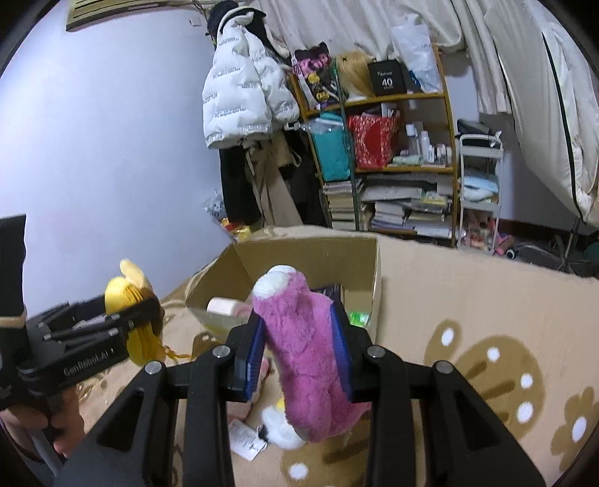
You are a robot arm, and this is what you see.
* **camera depth of the beige patterned carpet at (487, 300):** 27.0 centimetres
* **viewer distance to the yellow plush at (143, 347):** 15.0 centimetres
* **the box at (311, 247) camera range:** 34.0 centimetres
* **farther one between point (158, 151) and point (206, 333):** point (158, 151)
* **camera depth of point (160, 333):** 16.9 centimetres
* **point (262, 101) depth:** 82.1 centimetres
* **distance from camera to point (271, 60):** 84.0 centimetres
* **distance from camera to point (141, 159):** 97.5 centimetres
